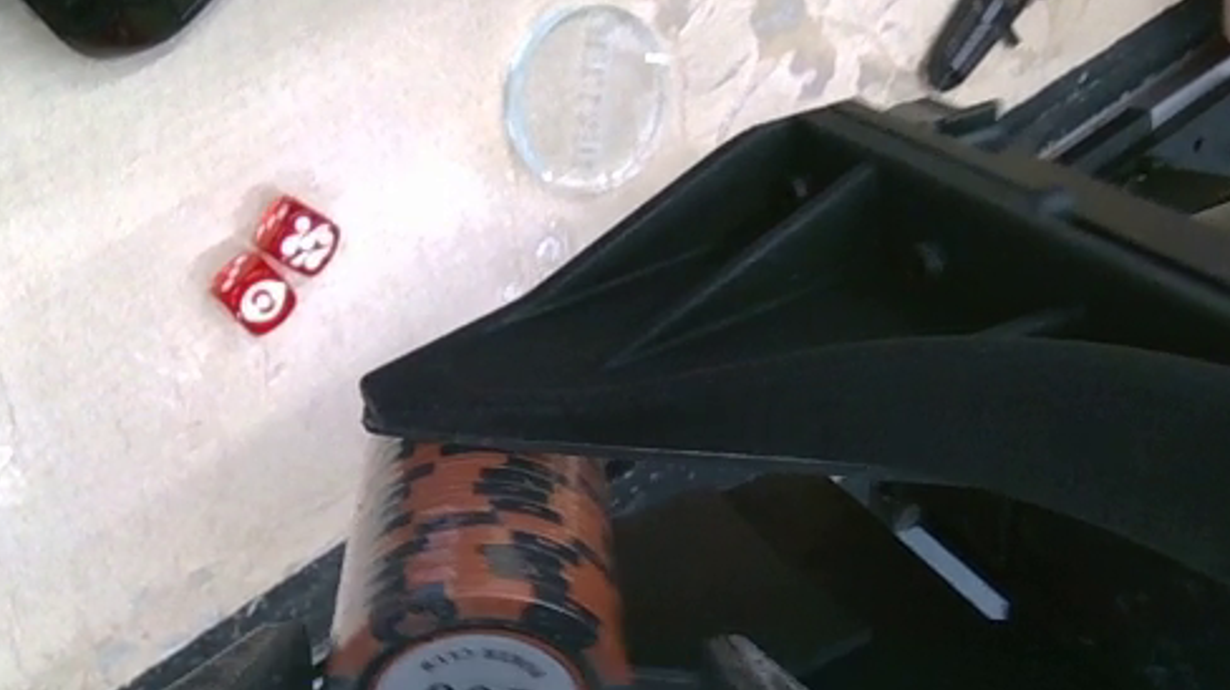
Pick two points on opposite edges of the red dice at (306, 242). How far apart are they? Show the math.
Actual span ≈ 2.2 cm
Opposite edges: (262, 215), (331, 257)
Apparent span = √((331 − 262)² + (257 − 215)²) = 81 px
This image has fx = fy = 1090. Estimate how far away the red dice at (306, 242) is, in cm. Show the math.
Depth = focal length × actual span / apparent span = 1090 × 2.2 / 81 = 29.6 cm
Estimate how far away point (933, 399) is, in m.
0.129
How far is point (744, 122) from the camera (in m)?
0.389
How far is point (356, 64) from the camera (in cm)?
31.2
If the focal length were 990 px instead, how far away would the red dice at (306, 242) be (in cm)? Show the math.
Depth = focal length × actual span / apparent span = 990 × 2.2 / 81 = 26.9 cm
